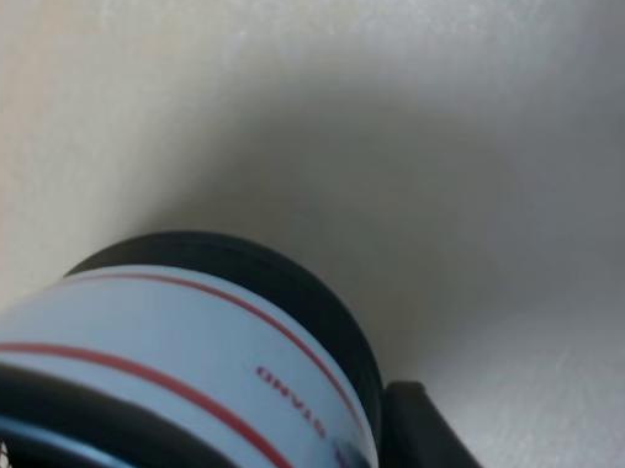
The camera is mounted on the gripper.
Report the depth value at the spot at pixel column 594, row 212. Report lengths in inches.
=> 7.4 in or so.
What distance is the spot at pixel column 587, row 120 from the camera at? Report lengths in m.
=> I'd say 0.189 m.
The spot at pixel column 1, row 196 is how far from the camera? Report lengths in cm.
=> The depth is 18.7 cm.
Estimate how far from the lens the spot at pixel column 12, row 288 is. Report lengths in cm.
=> About 18.5 cm.
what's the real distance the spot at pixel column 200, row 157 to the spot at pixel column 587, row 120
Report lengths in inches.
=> About 3.8 in.
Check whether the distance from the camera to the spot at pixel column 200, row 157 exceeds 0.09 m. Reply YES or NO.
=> YES
